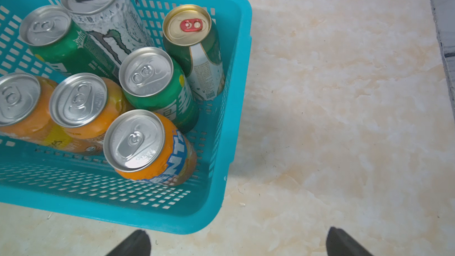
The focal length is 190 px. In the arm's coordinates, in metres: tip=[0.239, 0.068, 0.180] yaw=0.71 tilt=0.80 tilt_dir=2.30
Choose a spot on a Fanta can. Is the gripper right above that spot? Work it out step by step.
Fanta can: pixel (148, 147)
Going straight down, the gripper lands at: (241, 209)
Offset right in the picture ≈ -0.081 m
Offset up in the picture ≈ 0.051 m
Picture right, in the arm's axes = (cos(yaw), sin(yaw)) = (cos(0.71), sin(0.71)) = (0.758, 0.652)
Picture up, in the arm's axes = (-sin(yaw), cos(yaw)) = (-0.652, 0.758)
Move = offset right * picture right + offset up * picture up = -0.081 * (0.758, 0.652) + 0.051 * (-0.652, 0.758) = (-0.095, -0.014) m
Target = tip + move = (0.239, 0.068) + (-0.095, -0.014) = (0.144, 0.054) m
Length of the move = sqrt((-0.095)^2 + (-0.014)^2) = 0.096 m
Lined up (within 0.02 m)? 0.096 >= 0.02, so no
